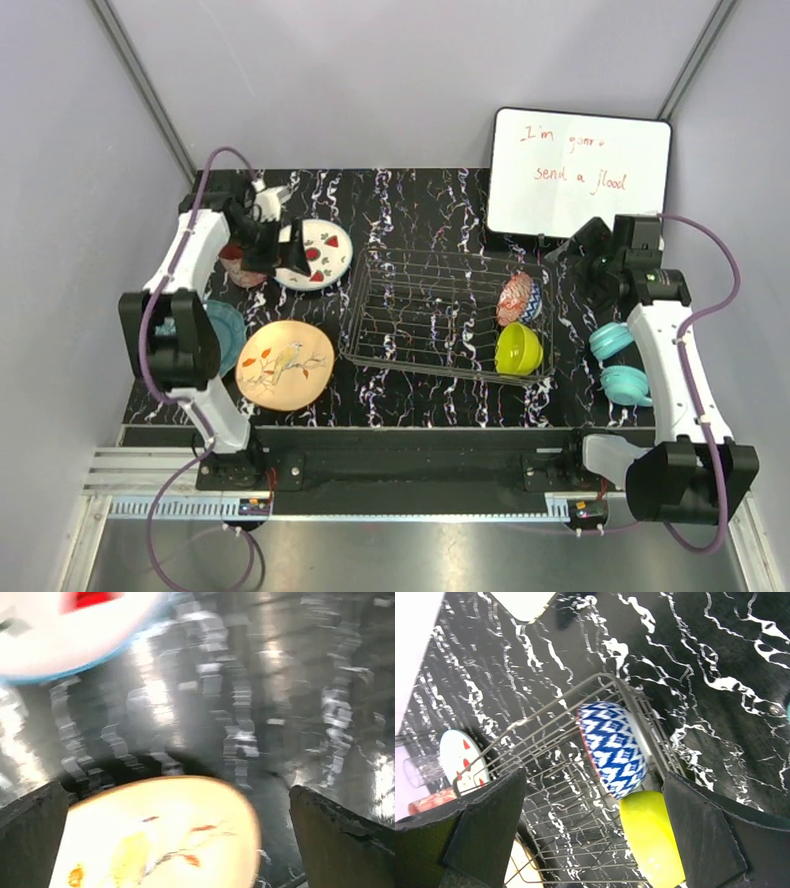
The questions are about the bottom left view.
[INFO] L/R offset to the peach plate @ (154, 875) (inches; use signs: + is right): -1.0
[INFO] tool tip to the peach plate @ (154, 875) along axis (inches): 1.7
